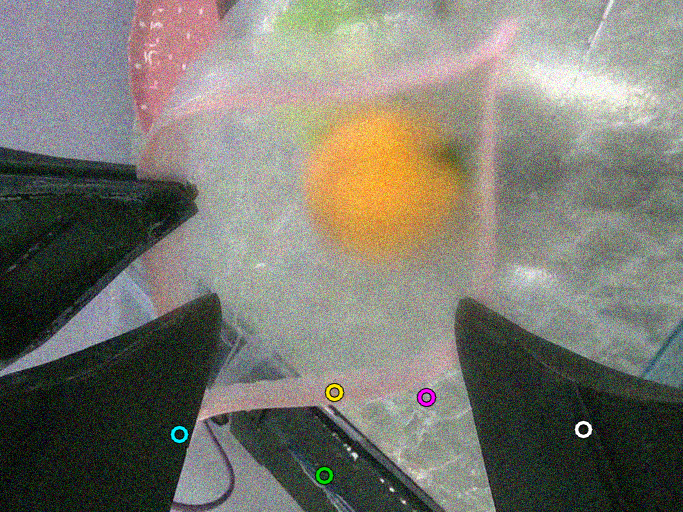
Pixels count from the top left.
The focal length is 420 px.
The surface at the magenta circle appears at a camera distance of 33 centimetres.
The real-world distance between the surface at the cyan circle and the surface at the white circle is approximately 10 centimetres.
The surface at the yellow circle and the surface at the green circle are 29 centimetres apart.
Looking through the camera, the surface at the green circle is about 42 centimetres away.
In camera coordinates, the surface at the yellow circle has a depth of 18 centimetres.
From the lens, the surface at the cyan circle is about 12 centimetres away.
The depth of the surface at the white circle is 7 centimetres.
